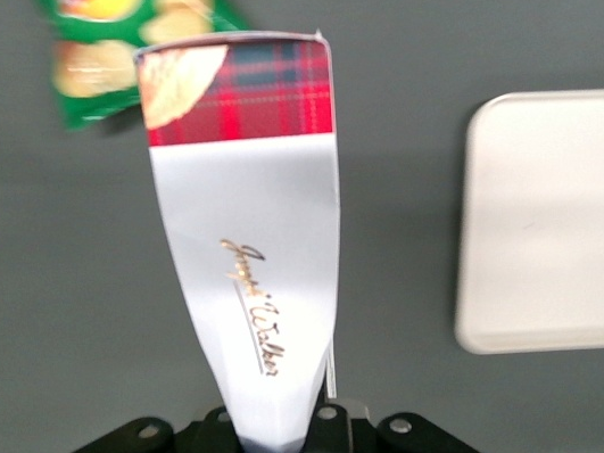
**When you look at this picture and think about how far things are from the camera, which would you say is nearer, the point at (x=57, y=289) or the point at (x=265, y=207)?**
the point at (x=265, y=207)

**What's the distance to the point at (x=127, y=449) from the camera position? Use cm. No need to be exact. Write numbers in words.**
ten centimetres

**The point at (x=345, y=442): less than 5 centimetres from camera?**
no

**Tell me if the point at (x=35, y=63) is nearer to the camera than 30 centimetres.**
no

**camera to the point at (x=560, y=322) distance pls
Use cm. No need to be exact. Write numbers in words.**
forty-six centimetres

